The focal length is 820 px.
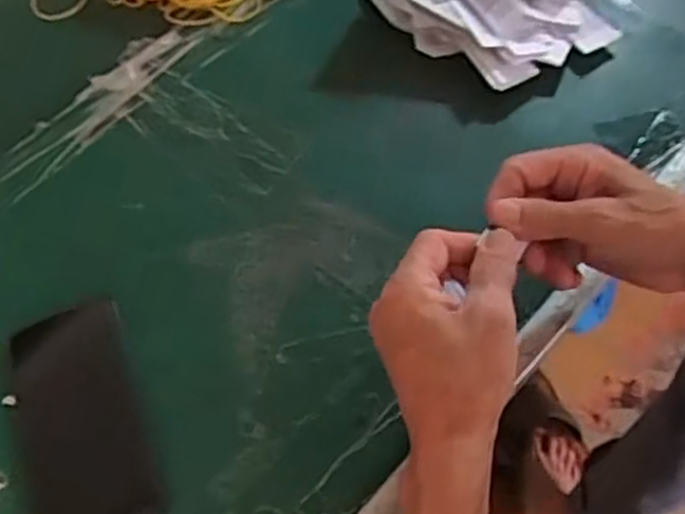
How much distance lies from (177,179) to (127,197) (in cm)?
3.9

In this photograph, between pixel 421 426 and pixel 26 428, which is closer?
pixel 421 426

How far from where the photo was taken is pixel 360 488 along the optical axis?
500mm

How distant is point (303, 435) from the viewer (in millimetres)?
516

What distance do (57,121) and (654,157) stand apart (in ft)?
1.539

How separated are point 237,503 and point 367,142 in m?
0.280

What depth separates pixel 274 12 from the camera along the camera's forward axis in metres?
0.711

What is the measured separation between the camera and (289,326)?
0.554 metres

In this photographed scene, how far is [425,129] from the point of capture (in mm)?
636

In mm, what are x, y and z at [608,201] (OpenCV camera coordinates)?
(149, -31, 456)

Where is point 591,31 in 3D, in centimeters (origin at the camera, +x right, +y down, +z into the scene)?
(20.2, -18.4, 65.7)

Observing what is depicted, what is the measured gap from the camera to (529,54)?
638 millimetres

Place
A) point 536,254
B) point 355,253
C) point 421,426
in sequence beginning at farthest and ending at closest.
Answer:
point 355,253 > point 536,254 > point 421,426

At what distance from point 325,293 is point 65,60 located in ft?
1.153

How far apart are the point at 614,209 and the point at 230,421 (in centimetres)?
26.7

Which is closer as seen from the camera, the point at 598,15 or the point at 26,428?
the point at 26,428

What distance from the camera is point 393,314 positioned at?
42.5 centimetres

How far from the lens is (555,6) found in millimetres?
656

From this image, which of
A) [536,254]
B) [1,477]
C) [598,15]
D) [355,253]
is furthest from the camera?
[598,15]

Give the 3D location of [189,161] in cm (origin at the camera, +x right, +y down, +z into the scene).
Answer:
(-11.8, -7.5, 63.9)

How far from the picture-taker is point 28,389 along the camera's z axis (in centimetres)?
55.4

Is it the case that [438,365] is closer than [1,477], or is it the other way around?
[438,365]

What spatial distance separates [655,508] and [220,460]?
0.613 metres
